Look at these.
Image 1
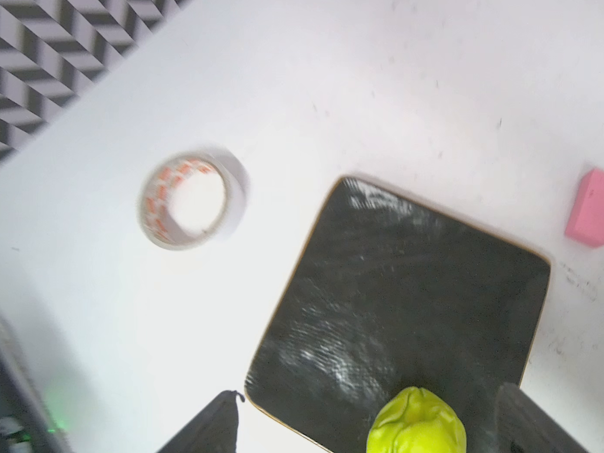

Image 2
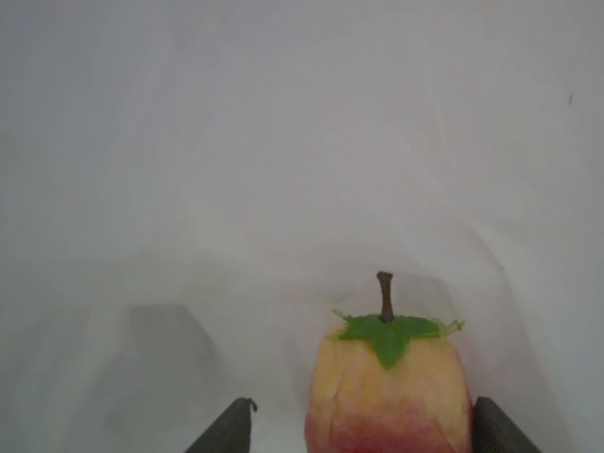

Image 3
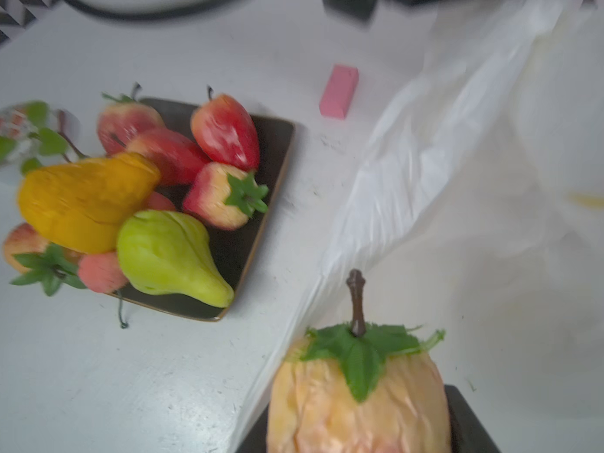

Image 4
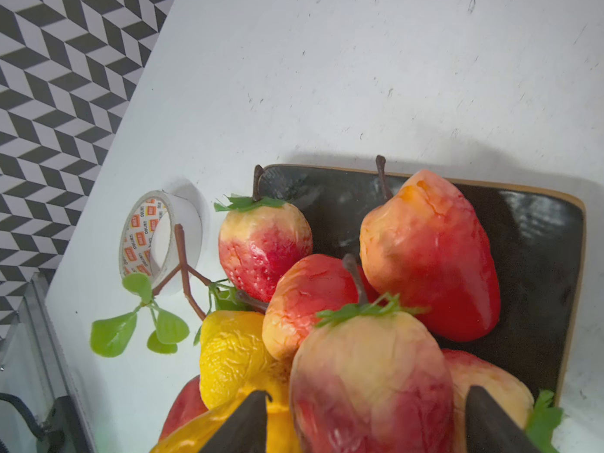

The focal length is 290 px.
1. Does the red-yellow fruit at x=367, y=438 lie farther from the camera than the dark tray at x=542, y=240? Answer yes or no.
No
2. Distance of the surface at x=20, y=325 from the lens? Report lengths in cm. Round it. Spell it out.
Fifty-three centimetres
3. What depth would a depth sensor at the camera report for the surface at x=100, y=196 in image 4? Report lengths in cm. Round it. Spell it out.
Forty-four centimetres
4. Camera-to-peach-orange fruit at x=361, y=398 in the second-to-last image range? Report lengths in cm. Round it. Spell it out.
Six centimetres
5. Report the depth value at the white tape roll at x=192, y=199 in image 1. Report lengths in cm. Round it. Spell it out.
Thirty-one centimetres
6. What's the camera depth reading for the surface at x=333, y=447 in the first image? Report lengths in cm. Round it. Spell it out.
Twenty-two centimetres
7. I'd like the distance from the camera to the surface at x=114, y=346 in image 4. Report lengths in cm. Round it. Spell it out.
Nineteen centimetres
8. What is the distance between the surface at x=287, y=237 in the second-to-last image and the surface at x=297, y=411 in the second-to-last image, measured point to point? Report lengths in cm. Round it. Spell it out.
Twenty-two centimetres
